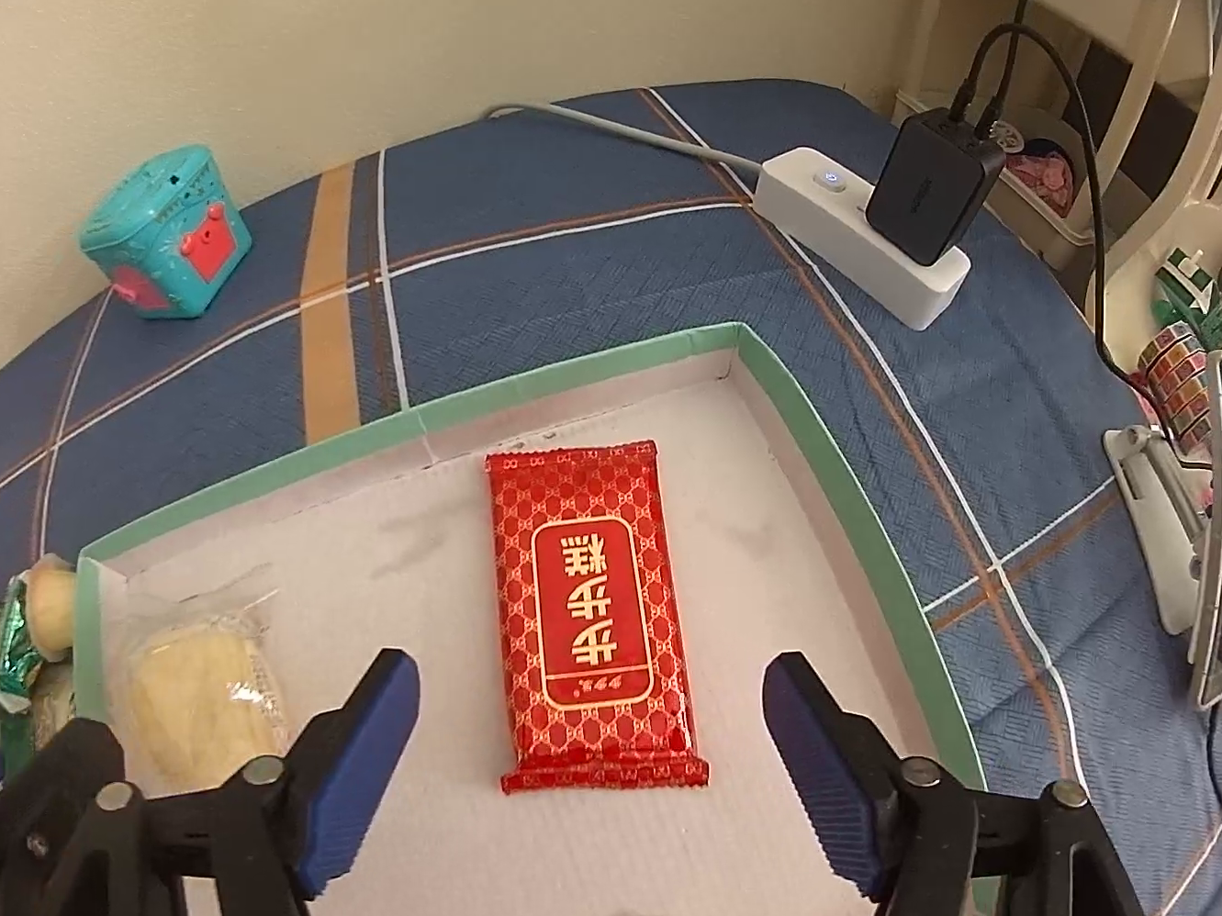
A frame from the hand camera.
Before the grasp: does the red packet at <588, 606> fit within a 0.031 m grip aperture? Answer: No.
